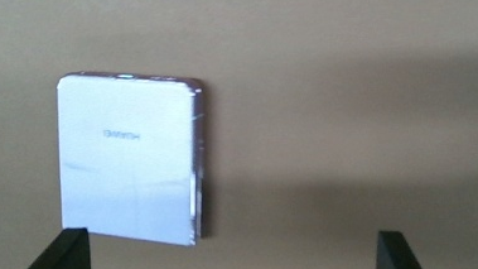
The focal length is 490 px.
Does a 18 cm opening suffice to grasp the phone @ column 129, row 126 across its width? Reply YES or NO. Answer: YES.
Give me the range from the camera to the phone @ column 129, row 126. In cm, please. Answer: ~24.1 cm.
